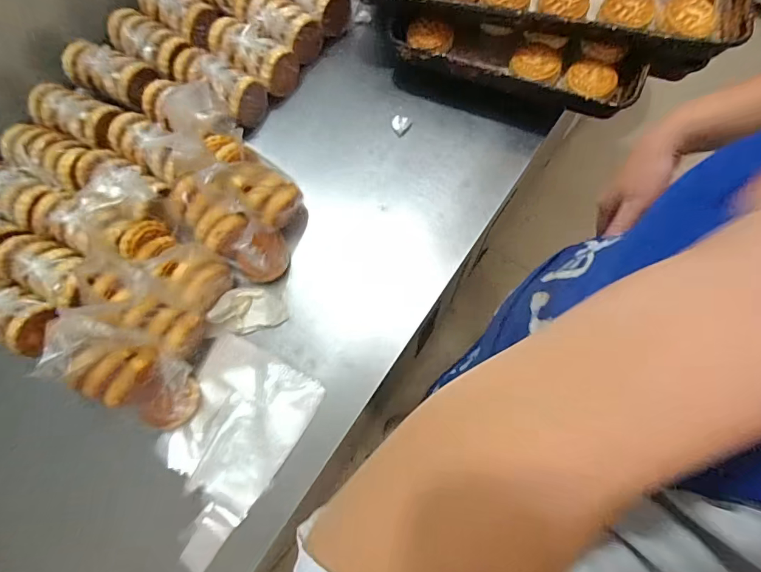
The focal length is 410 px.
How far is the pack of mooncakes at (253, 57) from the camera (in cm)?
71.7
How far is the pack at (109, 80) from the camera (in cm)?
71.6
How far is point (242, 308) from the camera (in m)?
0.597
